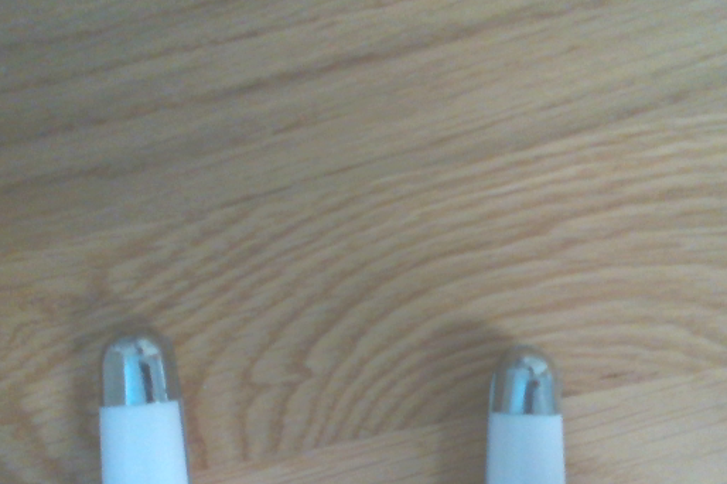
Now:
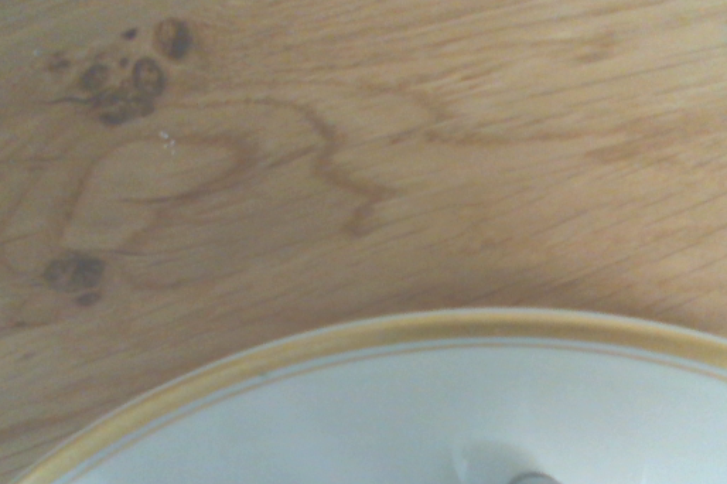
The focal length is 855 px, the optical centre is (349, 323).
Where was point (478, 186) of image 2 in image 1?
out of view
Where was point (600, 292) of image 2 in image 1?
out of view
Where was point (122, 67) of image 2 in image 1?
out of view
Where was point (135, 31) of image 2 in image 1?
out of view
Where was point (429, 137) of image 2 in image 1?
out of view
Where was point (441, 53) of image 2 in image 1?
out of view
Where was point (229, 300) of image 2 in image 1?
out of view
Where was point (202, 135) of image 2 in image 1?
out of view
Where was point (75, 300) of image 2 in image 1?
out of view
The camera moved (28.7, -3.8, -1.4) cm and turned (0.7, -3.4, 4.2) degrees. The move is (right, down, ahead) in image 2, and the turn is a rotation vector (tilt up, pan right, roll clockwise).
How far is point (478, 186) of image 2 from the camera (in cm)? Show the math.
Match in image 1: out of view, so can't triangulate
Estimated depth ≈ 17.6 cm
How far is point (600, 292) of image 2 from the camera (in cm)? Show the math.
Match in image 1: out of view, so can't triangulate
Estimated depth ≈ 17.5 cm
